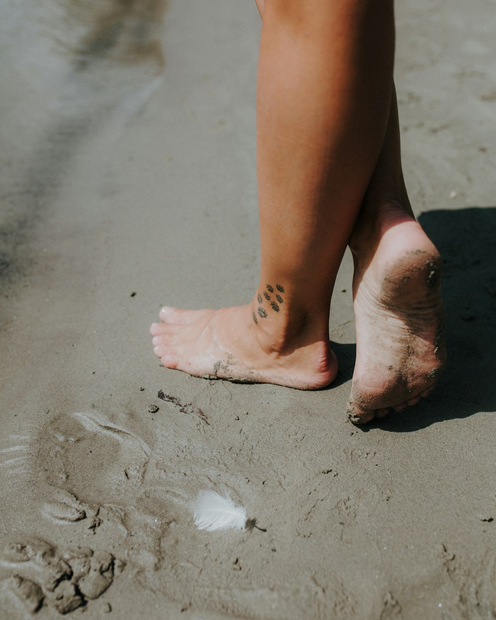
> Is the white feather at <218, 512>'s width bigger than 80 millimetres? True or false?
False.
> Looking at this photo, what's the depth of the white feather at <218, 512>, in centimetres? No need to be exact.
It's about 85 centimetres away.
